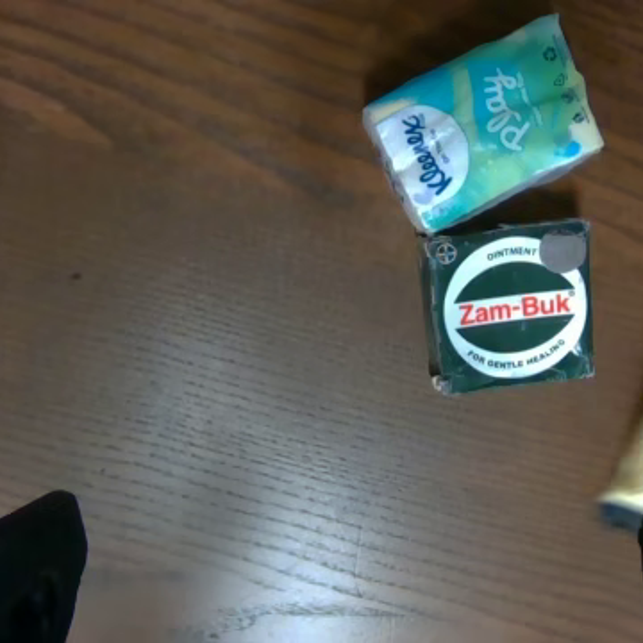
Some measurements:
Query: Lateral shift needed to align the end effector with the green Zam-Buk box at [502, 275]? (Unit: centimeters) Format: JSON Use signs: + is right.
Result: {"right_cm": 5.6}
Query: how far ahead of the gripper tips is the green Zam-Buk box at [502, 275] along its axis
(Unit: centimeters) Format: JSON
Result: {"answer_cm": 13.7}
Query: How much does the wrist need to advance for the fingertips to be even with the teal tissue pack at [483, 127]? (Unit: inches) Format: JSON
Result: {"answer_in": 5.6}
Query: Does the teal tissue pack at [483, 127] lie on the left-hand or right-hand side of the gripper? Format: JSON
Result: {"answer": "right"}
